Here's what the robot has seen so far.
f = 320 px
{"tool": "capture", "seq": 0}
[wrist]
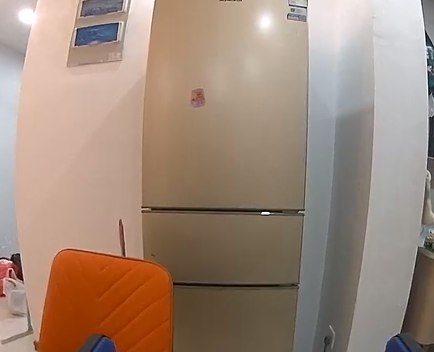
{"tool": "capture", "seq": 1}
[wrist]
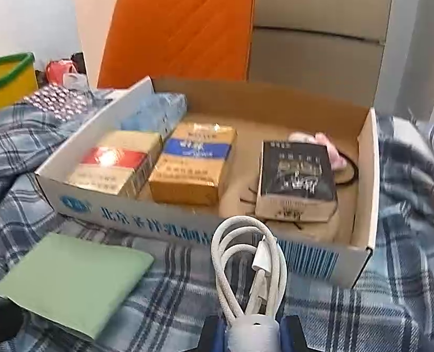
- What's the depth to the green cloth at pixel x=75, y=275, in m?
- around 0.17 m
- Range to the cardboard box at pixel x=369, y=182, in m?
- around 0.20 m
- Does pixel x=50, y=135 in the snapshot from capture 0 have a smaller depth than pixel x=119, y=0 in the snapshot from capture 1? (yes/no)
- no
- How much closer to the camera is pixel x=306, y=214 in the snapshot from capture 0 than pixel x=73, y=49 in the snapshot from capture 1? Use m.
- 1.47 m
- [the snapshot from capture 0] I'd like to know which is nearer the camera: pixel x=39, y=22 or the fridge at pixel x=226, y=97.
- the fridge at pixel x=226, y=97
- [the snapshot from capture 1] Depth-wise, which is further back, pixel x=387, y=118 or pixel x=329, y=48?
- pixel x=329, y=48
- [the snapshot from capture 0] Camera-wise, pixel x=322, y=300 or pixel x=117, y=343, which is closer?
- pixel x=117, y=343
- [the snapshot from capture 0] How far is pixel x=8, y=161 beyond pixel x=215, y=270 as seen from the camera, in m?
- around 1.86 m
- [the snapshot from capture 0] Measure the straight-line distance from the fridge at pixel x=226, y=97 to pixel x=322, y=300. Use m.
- around 1.10 m
